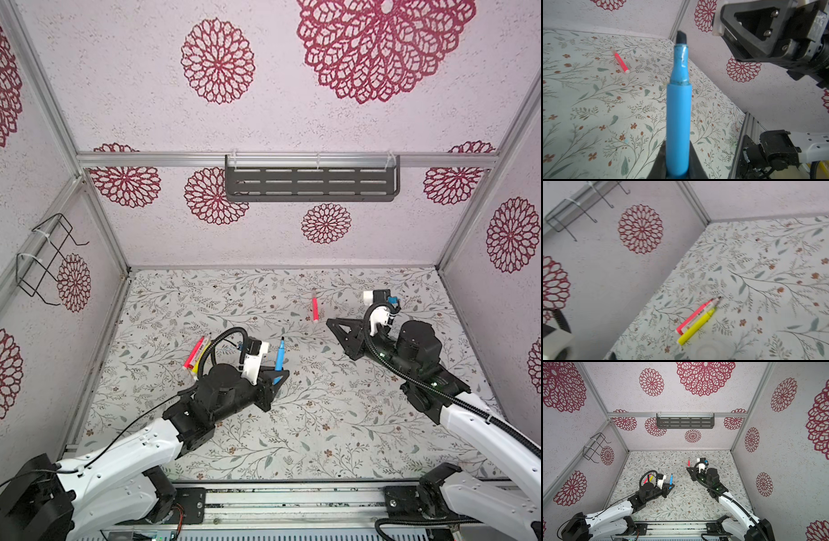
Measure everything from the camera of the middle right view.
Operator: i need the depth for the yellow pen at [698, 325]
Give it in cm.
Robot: 51.7 centimeters
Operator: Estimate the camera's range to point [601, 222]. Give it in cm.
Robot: 71.8 centimeters
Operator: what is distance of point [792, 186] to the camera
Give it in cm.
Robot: 53.9 centimeters
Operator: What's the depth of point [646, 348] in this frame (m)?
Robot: 0.602 meters
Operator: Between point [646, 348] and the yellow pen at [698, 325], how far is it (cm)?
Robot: 17.5 centimeters
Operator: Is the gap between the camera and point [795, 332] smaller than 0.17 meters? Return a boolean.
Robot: false
